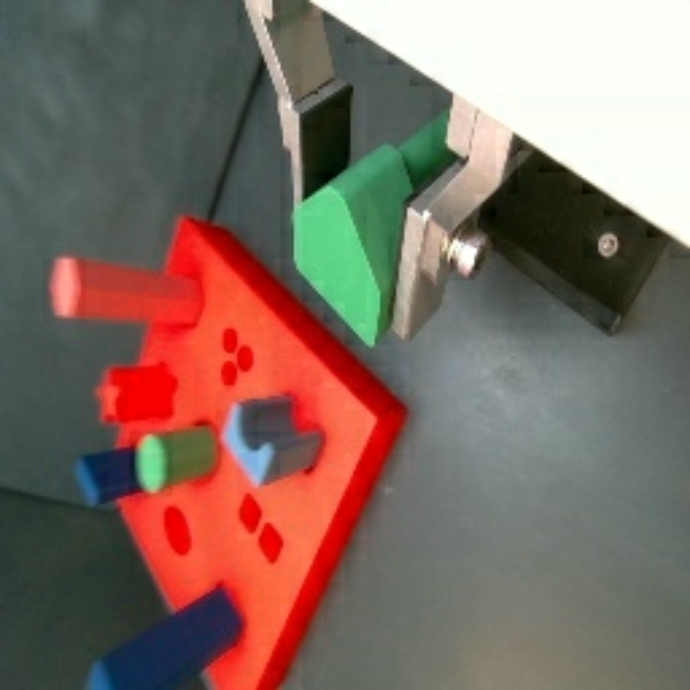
Operator: The green cylinder at column 168, row 459, length end to end? Use cm. Format: JSON
Robot: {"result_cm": 6.1}
